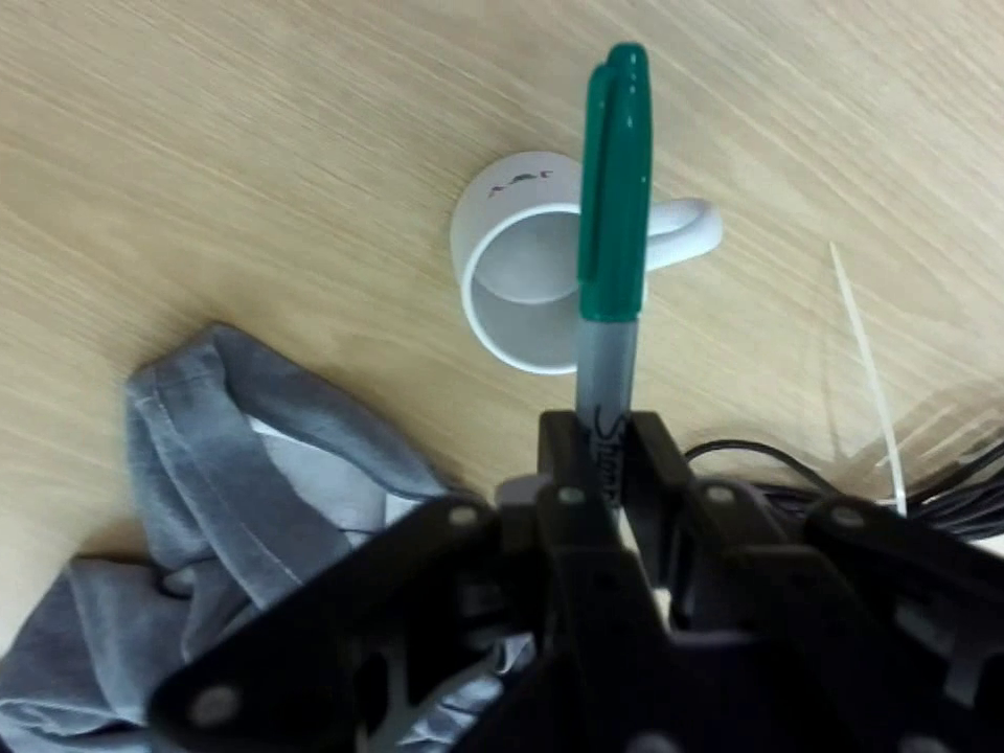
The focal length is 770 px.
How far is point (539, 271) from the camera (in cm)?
46.2
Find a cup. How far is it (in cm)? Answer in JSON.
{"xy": [516, 212], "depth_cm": 35.8}
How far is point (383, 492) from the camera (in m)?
0.53
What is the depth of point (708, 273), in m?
0.47
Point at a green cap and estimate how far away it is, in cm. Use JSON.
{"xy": [617, 134], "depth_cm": 14.8}
